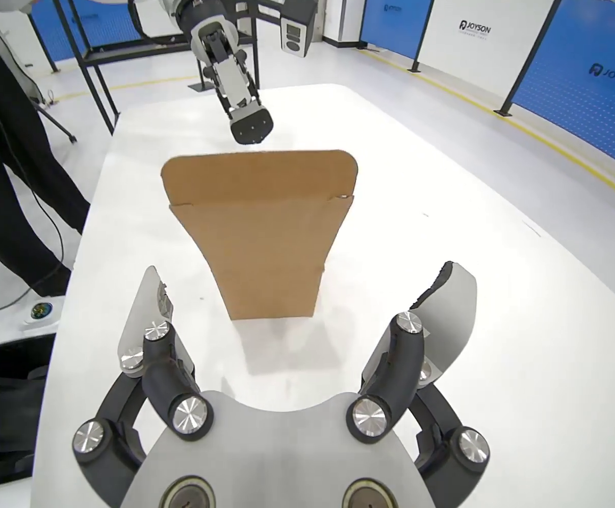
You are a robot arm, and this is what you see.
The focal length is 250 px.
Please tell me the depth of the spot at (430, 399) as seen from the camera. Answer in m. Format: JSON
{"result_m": 0.082}
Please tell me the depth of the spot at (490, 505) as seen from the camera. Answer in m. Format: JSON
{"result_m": 0.158}
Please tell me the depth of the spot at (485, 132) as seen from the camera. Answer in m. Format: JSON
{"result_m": 2.198}
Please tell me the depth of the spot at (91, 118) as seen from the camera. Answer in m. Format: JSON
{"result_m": 1.906}
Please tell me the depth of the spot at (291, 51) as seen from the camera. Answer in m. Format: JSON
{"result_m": 0.296}
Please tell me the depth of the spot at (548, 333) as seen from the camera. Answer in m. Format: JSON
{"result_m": 0.245}
